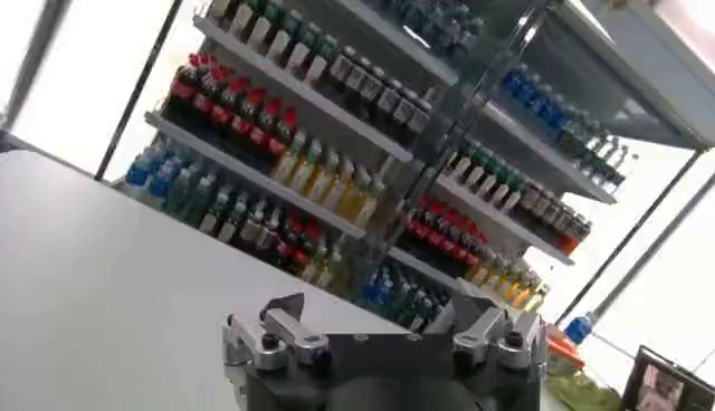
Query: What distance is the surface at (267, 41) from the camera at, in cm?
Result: That's 128 centimeters.
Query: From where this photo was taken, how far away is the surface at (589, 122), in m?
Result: The camera is 1.60 meters from the surface at (589, 122).
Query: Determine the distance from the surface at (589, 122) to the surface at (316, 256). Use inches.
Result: They're about 52 inches apart.
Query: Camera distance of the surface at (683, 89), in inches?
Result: Roughly 55 inches.
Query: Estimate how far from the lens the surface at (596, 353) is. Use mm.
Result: It's about 2822 millimeters away.
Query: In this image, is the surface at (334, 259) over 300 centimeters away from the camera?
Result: no
